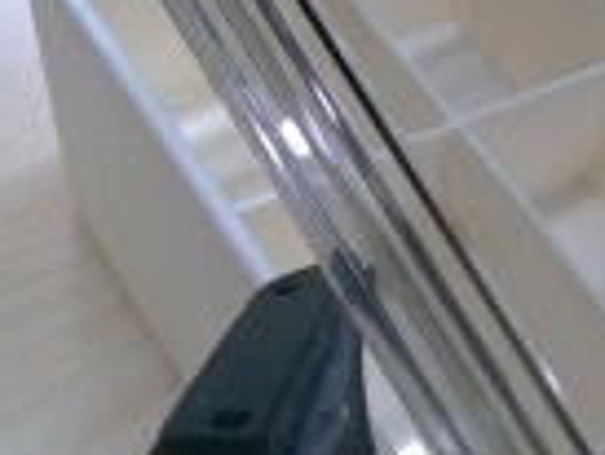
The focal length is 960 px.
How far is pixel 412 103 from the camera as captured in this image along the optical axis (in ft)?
0.60

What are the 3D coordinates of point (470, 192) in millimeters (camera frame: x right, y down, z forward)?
(32, -7, 178)

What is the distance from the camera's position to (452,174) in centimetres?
18.1

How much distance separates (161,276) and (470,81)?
0.11 metres

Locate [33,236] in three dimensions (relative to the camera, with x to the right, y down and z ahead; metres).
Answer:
(-0.052, 0.002, 0.208)

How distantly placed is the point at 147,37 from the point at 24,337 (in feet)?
0.21

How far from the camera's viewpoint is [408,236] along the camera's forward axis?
87 millimetres

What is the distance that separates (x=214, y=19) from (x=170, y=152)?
2.5 centimetres

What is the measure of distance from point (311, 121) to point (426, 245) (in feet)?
0.05

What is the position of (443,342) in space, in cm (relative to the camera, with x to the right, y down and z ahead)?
(1.3, 1.0, 8.4)

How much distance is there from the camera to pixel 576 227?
226 mm

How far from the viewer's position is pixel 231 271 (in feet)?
0.39

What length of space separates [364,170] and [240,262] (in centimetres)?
2.7

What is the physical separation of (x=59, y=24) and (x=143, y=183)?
0.03 meters

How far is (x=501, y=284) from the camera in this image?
0.586 feet

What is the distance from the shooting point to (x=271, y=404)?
73 millimetres

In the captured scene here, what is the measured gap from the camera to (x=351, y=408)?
0.09 meters

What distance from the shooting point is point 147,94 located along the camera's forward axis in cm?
12.3
